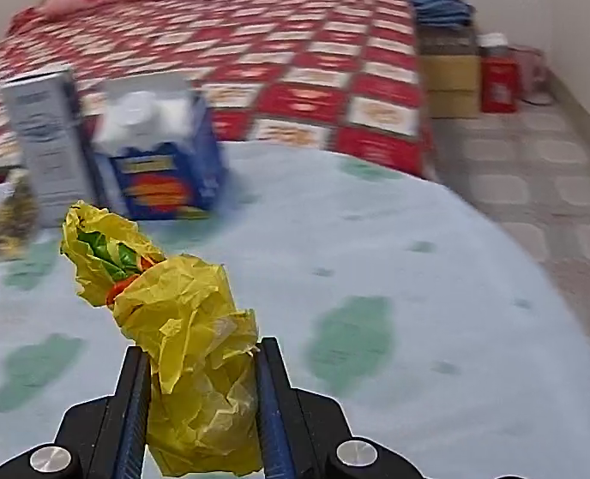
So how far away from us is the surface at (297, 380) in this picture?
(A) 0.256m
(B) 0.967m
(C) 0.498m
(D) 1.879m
A
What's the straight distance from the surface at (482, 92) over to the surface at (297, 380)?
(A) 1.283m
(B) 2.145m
B
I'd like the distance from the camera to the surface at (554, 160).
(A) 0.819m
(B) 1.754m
B
